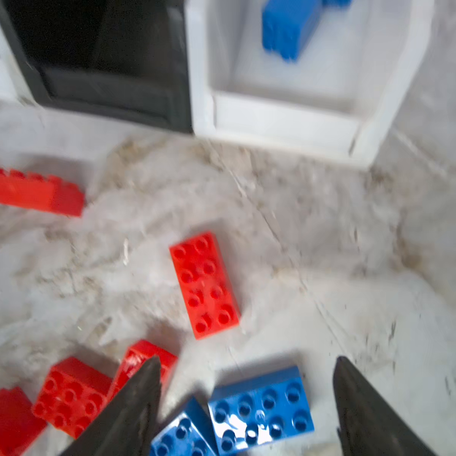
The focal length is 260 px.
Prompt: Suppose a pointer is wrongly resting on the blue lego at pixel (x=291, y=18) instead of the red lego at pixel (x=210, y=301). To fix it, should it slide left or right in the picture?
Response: Left

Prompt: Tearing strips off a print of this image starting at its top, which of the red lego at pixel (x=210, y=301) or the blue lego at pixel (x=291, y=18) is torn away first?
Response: The blue lego

